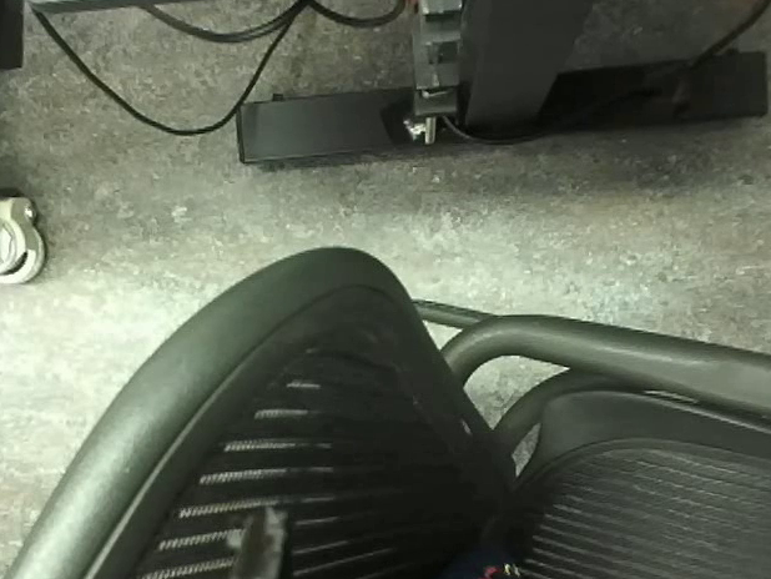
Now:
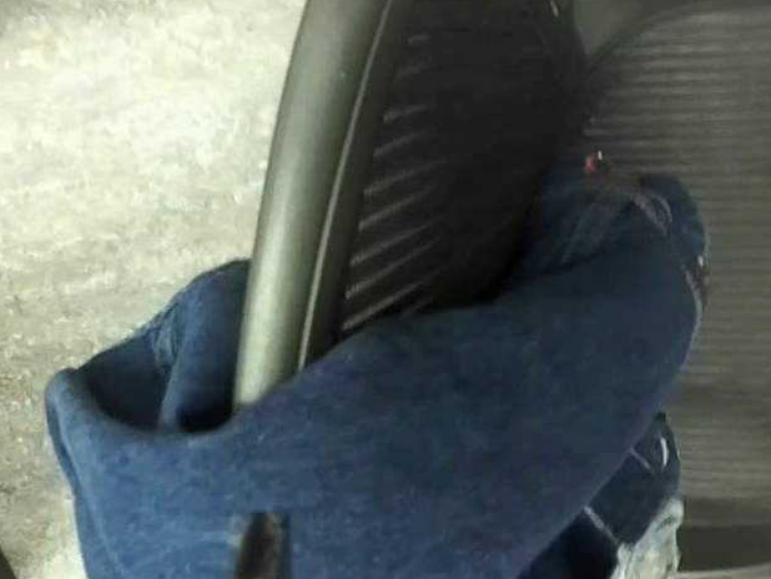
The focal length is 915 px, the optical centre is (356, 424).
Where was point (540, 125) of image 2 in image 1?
[434, 528]
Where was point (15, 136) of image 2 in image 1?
[39, 364]
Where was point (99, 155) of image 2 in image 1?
[108, 402]
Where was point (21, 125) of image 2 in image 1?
[49, 357]
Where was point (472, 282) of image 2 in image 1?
out of view
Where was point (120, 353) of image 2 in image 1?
out of view
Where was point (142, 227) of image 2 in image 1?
hidden
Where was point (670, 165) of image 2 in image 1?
out of view
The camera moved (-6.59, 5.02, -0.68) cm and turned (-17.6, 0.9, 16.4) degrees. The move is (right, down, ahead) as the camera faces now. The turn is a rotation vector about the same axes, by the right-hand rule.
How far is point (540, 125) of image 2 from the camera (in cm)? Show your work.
In image 1: (434, 528)
Lens distortion: small
Corrected for the turn = (434, 528) rotated by (17.6, -0.9, -16.4) degrees = (407, 223)
Parallax in x = 407 - 540 = -133 px
Pixels from centre = 407 - 356 = 51 px
Depth = (focal length * move right - pixels from centre * move ahead) / parallax = (915 * (-6.59) - 51 * (-0.68)) / (-133) = (-6029.85 - (-34.68)) / (-133) = -5995.17 / (-133) = 45.1 cm
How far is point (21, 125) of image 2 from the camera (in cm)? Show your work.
In image 1: (49, 357)
Lens distortion: small
Corrected for the turn = (49, 357) rotated by (17.6, -0.9, -16.4) degrees = (-34, 163)
Parallax in x = -34 - 21 = -55 px
Pixels from centre = -34 - 356 = -390 px
Depth = (focal length * move right - pixels from centre * move ahead) / parallax = (915 * (-6.59) - (-390) * (-0.68)) / (-55) = (-6029.85 - 265.2) / (-55) = -6295.05 / (-55) = 114.5 cm
